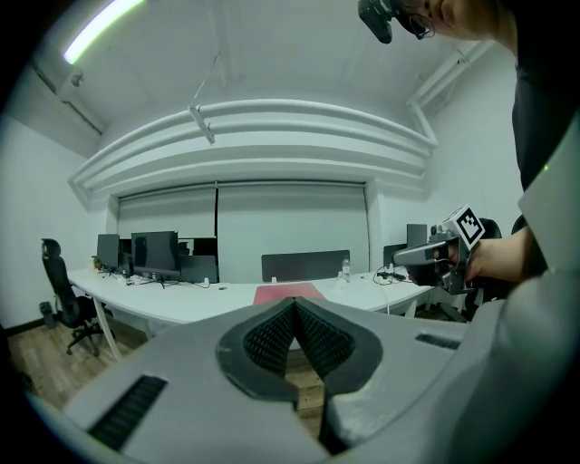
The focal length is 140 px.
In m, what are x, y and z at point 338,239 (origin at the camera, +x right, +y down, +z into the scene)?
(0.538, 0.102, 1.518)

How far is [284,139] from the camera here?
120.1 centimetres

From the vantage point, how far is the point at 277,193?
147.7 centimetres

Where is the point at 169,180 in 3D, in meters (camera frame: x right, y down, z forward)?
(-1.346, -0.556, 1.175)

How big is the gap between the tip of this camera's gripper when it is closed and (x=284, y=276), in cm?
109.9

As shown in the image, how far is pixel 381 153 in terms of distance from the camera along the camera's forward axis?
1.320 m

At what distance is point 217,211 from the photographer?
1.395 metres

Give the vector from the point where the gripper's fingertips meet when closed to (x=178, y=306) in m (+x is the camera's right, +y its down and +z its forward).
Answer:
(-0.679, 0.398, 0.503)

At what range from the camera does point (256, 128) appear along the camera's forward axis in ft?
3.111

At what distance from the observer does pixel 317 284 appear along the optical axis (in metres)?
1.076

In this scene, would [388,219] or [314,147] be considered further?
[388,219]

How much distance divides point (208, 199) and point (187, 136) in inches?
27.58

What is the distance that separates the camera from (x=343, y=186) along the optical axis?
1.567m

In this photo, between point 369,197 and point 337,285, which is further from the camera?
point 369,197

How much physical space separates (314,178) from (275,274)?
1.101 meters

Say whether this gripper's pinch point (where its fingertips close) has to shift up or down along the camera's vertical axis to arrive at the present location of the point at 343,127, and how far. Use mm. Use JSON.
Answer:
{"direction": "up", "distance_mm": 960}

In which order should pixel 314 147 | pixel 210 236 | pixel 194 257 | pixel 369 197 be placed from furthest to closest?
pixel 369 197 > pixel 210 236 > pixel 314 147 > pixel 194 257

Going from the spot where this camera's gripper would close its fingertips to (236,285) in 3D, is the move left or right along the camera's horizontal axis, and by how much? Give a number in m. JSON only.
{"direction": "left", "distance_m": 0.469}

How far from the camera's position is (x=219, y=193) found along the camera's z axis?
140.9cm

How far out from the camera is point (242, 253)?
1394 millimetres

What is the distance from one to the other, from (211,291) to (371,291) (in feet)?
3.813

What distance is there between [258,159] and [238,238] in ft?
2.781

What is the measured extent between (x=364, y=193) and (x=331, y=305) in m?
1.836

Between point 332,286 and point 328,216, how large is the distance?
0.808m

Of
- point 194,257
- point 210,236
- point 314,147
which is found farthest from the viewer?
point 210,236

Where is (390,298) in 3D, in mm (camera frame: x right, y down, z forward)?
(594, 409, 671)

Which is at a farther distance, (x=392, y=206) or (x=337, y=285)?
(x=392, y=206)
